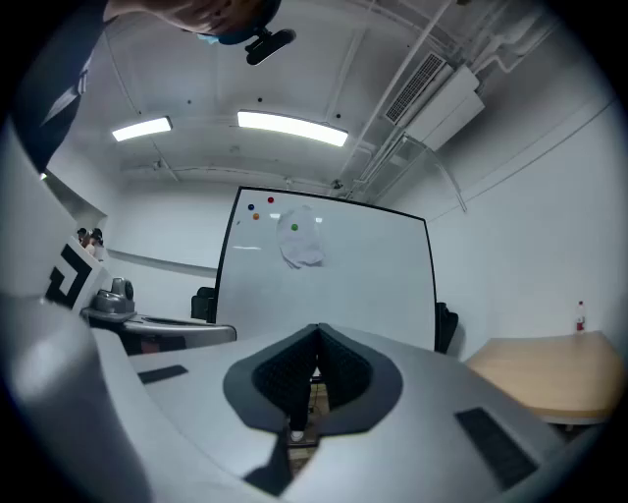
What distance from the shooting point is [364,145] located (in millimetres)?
1857

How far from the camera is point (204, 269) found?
207.0 cm

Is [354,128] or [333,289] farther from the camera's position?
[354,128]

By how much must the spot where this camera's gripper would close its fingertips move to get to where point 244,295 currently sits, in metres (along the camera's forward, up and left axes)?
(0.481, -0.134, 0.303)

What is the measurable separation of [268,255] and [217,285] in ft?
0.867

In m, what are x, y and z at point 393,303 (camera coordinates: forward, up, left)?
(0.711, -0.272, -0.407)

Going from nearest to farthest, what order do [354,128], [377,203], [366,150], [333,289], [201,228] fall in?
[333,289] → [354,128] → [366,150] → [201,228] → [377,203]

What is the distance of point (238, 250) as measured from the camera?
2.068 feet

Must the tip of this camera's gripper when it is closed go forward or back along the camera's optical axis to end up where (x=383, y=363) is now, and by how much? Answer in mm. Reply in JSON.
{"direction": "back", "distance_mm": 51}

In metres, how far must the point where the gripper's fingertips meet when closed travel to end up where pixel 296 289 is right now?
0.550

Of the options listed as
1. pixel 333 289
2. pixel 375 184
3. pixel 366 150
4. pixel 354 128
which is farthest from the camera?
pixel 375 184

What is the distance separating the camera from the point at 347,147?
196.2cm

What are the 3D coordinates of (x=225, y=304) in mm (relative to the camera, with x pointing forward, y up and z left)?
(560, -225, 394)

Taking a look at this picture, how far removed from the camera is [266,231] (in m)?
0.679

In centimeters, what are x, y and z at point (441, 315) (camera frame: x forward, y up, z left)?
(75.1, -41.5, -80.4)

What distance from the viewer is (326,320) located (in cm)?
62.5

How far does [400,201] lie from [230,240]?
8.387 ft

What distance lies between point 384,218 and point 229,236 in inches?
33.63

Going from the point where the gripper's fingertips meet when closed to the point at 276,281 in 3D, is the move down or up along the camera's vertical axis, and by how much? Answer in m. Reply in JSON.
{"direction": "down", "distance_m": 0.077}

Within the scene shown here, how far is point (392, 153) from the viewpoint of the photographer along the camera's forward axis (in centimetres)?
181.3

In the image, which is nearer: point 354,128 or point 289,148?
point 354,128

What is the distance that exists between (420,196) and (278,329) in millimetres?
2396

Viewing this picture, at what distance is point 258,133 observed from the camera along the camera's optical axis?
1739 mm

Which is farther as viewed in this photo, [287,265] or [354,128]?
[354,128]

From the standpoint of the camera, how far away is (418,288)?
2.515 ft

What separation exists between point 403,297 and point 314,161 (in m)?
2.390

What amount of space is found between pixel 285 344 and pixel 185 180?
3729mm
